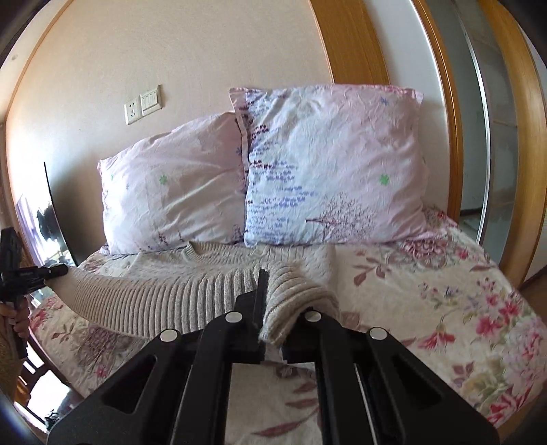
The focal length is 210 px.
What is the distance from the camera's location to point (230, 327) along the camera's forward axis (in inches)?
2.90

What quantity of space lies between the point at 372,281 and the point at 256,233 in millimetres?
267

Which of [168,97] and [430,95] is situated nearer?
[430,95]

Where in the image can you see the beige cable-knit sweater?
[212,274]

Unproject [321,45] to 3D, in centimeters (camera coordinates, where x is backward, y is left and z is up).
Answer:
(-40.2, -12.8, 47.0)

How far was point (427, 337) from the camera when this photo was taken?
0.185 meters

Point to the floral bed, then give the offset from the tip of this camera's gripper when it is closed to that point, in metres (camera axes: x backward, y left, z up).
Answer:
(443,308), offset (-0.083, -0.247, -0.089)

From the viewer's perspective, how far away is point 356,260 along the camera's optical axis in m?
0.379

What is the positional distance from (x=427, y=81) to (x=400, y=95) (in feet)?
0.509

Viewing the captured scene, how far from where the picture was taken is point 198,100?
507 millimetres

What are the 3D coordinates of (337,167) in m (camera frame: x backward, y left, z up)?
(-0.396, -0.128, 0.109)

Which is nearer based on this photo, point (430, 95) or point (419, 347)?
point (419, 347)

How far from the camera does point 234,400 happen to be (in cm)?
16.8

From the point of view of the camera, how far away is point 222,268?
0.425 m

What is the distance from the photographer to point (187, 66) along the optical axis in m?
0.464

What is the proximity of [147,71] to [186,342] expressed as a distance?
2.594 ft

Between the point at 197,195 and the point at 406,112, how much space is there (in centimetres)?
54.8

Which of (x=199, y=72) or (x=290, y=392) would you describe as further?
(x=199, y=72)

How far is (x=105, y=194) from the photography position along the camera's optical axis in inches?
21.66
